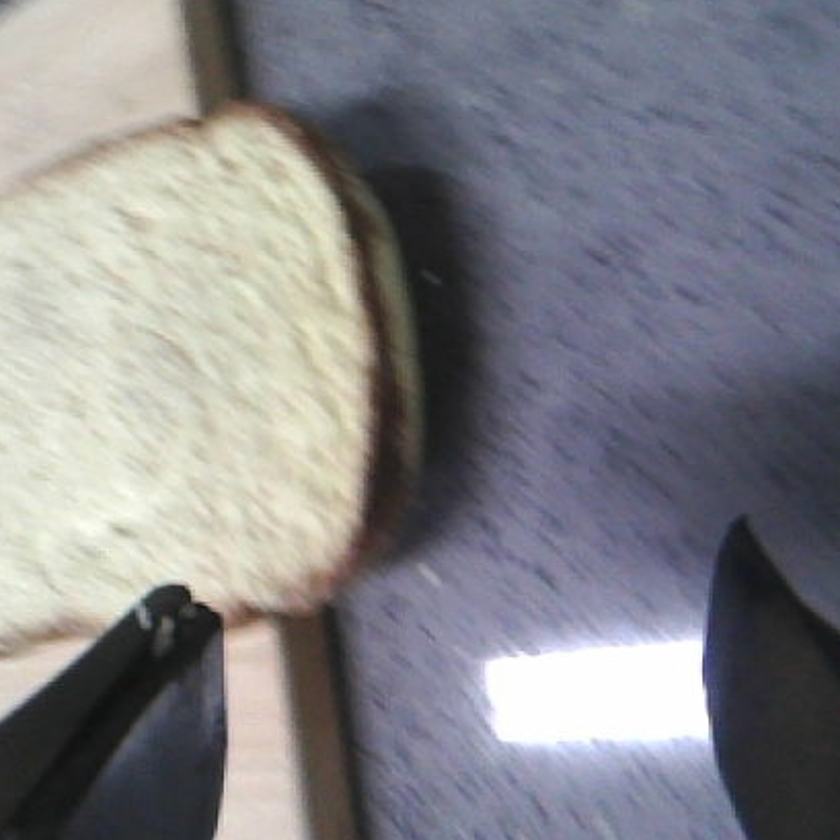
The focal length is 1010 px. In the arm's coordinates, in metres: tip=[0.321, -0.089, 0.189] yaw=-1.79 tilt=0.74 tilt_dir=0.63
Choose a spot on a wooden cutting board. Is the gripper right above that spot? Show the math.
Wooden cutting board: at (116, 50)
Spot straight below the gripper: (723, 583)
Error right in the picture ≈ -0.145 m
Error up in the picture ≈ 0.133 m
Picture right, in the arm's axes = (cos(yaw), sin(yaw)) = (cos(-1.79), sin(-1.79)) = (-0.217, -0.976)
Picture up, in the arm's axes = (-sin(yaw), cos(yaw)) = (0.976, -0.217)
Move = error right · picture right + error up · picture up = -0.145 · (-0.217, -0.976) + 0.133 · (0.976, -0.217) = (0.161, 0.113) m
Target = tip + move = (0.321, -0.089) + (0.161, 0.113) = (0.482, 0.024) m
Length of the move = √(0.161² + 0.113²) = 0.197 m
Lined up (within 0.02 m)? 0.197 ≥ 0.02, so no
